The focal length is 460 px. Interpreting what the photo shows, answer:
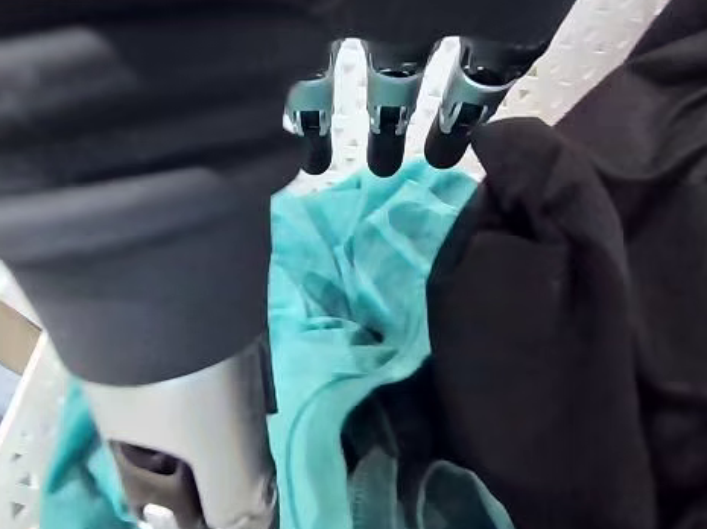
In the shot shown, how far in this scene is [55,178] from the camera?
0.148 feet

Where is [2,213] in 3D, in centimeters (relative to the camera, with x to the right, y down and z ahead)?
(-3.6, -0.5, 4.5)

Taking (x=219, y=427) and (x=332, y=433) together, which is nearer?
(x=219, y=427)

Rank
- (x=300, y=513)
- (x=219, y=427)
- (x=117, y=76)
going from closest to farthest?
1. (x=117, y=76)
2. (x=219, y=427)
3. (x=300, y=513)

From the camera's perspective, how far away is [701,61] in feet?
0.67

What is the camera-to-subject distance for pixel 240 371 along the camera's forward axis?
0.06m

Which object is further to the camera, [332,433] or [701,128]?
[701,128]

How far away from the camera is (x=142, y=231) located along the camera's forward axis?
4.7 centimetres

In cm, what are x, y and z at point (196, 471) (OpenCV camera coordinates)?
(-2.2, 3.0, 6.3)

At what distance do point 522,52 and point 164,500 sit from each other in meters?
0.11

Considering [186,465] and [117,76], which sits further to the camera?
[186,465]

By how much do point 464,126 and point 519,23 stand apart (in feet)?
0.22

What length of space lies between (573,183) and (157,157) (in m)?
0.15

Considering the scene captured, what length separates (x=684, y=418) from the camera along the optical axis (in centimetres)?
15.0

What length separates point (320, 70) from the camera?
62 mm

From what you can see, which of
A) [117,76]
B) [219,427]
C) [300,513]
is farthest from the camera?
[300,513]

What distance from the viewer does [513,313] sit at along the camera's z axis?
16.0cm

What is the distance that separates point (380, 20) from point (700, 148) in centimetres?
18.0

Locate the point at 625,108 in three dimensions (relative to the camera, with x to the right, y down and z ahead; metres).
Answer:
(0.115, -0.066, 0.206)

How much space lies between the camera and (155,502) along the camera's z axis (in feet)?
0.21

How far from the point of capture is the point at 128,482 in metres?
0.07
